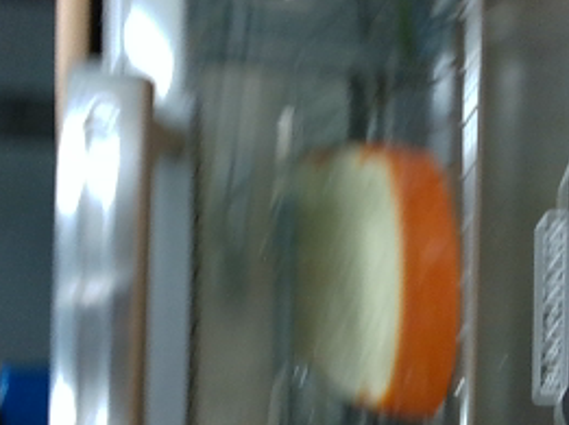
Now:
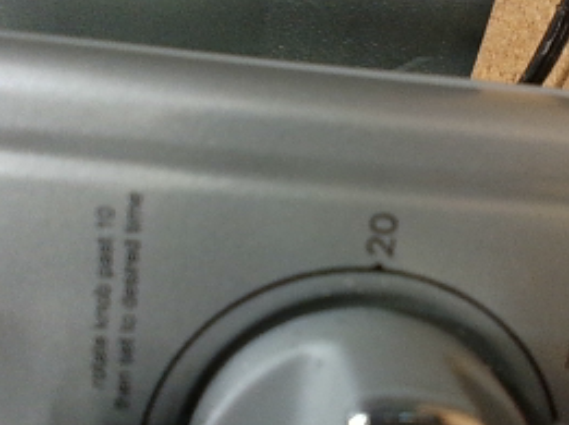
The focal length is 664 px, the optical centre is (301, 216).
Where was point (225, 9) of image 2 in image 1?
out of view
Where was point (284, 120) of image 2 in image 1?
out of view
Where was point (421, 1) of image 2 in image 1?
out of view
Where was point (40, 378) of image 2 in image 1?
out of view
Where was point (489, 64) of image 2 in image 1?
out of view
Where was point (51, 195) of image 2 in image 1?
out of view
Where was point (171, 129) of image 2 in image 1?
out of view
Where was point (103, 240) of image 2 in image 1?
out of view
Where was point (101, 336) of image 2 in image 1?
out of view
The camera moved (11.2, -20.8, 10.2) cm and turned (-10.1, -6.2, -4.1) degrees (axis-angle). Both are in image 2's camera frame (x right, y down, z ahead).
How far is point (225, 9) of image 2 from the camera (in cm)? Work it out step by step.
Match in image 1: out of view, so can't triangulate
Depth ~ 31.3 cm
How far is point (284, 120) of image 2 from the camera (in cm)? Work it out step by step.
Match in image 1: out of view, so can't triangulate
Depth ~ 6.1 cm
